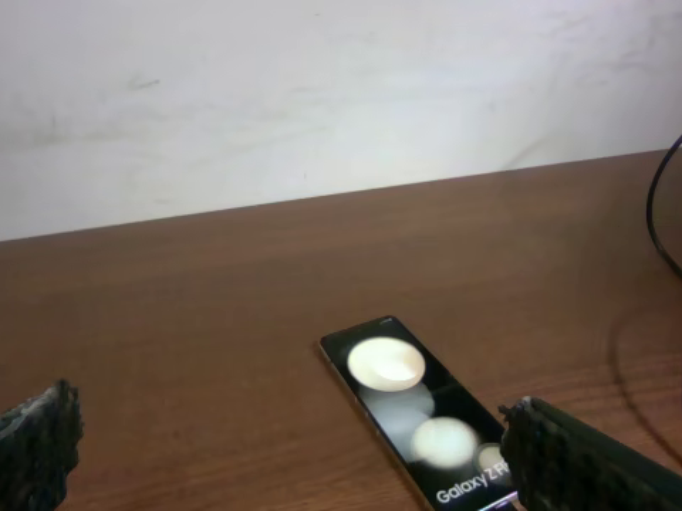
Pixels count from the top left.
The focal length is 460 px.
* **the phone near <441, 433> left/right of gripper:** Right.
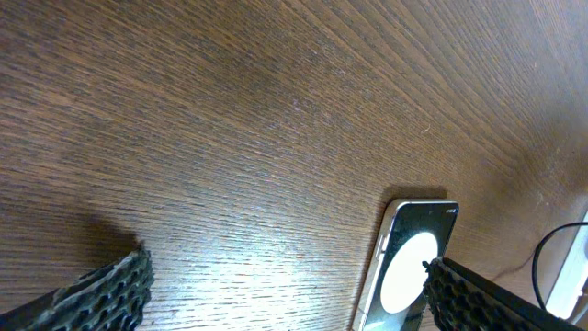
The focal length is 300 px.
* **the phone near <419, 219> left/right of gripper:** Right.
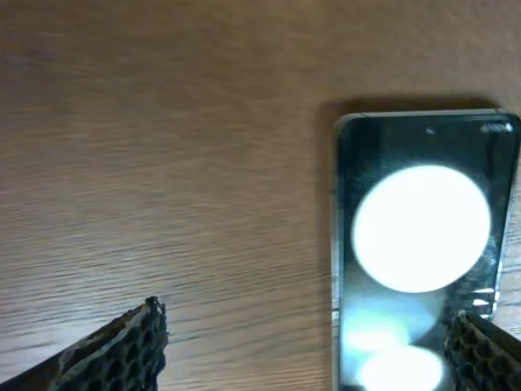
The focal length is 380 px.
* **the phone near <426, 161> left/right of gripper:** Right.
